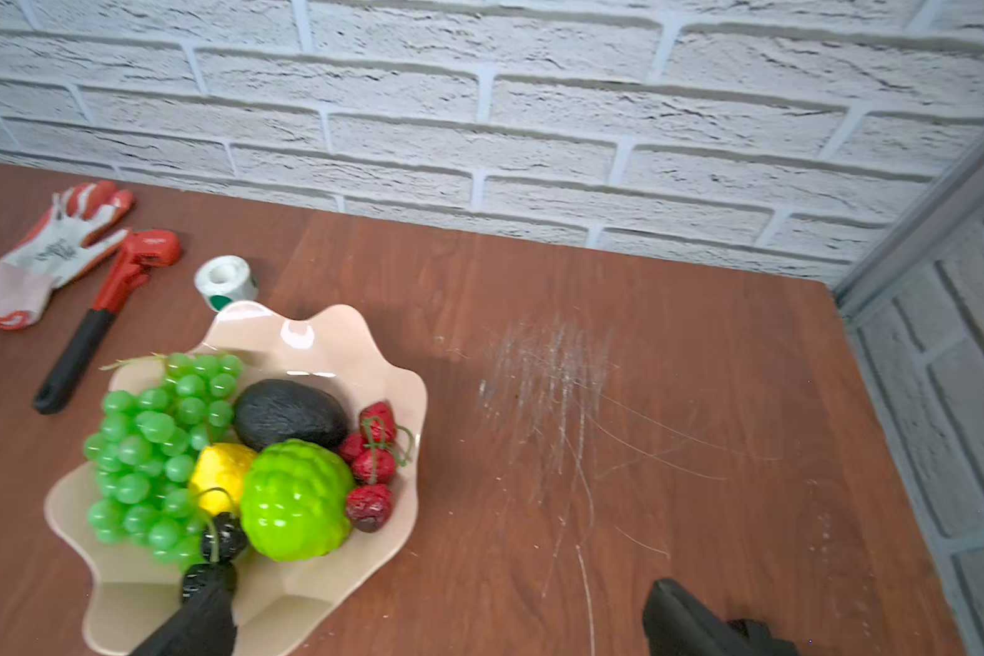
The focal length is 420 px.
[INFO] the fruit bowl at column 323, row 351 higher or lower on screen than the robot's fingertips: higher
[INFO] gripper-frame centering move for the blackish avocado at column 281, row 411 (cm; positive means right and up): (-11.5, -8.4)
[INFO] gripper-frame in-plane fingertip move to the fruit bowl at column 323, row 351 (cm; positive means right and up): (-9.9, -6.9)
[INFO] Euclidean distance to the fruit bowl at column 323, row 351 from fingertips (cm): 30.1
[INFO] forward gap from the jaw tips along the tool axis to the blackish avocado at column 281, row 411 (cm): 20.8
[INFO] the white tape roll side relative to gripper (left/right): left
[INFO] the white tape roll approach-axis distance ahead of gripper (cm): 36.3
